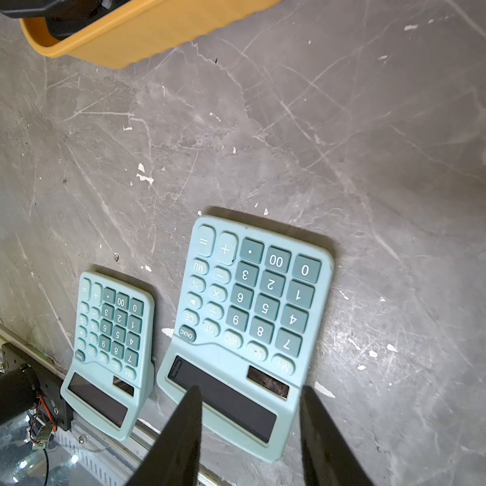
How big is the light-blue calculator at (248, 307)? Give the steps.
Actual span ≈ 14.9 cm
Opposite edges: (216, 433), (268, 231)
Apparent span = √((268 - 216)² + (433 - 231)²) = 209 px
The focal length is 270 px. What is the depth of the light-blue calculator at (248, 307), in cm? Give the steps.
Distance from the camera = focal length · actual span / apparent span = 270 · 14.9 / 209 = 19.2 cm
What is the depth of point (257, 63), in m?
0.20
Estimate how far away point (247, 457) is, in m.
0.26
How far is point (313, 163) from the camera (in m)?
0.19
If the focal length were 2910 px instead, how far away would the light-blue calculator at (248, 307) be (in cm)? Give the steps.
Distance from the camera = focal length · actual span / apparent span = 2910 · 14.9 / 209 = 207.5 cm
